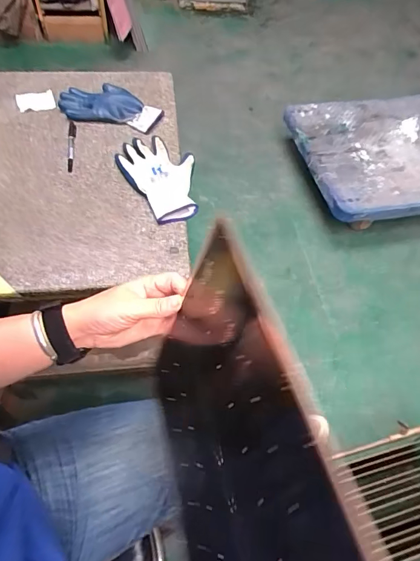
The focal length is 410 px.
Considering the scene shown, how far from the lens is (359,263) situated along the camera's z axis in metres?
1.374

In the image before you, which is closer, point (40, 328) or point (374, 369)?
point (40, 328)

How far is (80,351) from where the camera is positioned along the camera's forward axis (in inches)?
17.37

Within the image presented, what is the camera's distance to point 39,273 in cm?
64.3

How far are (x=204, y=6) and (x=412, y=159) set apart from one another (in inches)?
59.24

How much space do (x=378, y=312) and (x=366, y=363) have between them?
0.599 feet

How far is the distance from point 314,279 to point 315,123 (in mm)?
631

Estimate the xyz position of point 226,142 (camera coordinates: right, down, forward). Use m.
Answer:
(0.070, -0.577, 1.698)

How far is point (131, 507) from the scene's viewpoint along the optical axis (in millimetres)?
516

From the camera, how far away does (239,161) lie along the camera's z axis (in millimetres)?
1594

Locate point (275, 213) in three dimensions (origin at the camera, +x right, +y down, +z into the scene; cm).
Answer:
(23.6, -24.0, 145.8)

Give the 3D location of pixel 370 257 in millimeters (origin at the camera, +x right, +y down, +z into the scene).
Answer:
(550, -78, 1388)

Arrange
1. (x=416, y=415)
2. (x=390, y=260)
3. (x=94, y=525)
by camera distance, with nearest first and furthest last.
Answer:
(x=94, y=525) < (x=416, y=415) < (x=390, y=260)

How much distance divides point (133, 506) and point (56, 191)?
1.764 feet

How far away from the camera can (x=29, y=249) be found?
67.0 centimetres

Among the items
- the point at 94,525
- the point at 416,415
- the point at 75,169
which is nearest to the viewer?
the point at 94,525

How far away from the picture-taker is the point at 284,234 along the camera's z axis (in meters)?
1.407

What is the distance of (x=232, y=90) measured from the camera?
6.015ft

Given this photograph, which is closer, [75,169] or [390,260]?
[75,169]

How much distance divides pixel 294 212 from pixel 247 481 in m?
1.276

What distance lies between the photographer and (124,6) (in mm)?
1724

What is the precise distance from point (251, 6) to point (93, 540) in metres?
2.512

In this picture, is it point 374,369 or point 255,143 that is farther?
point 255,143
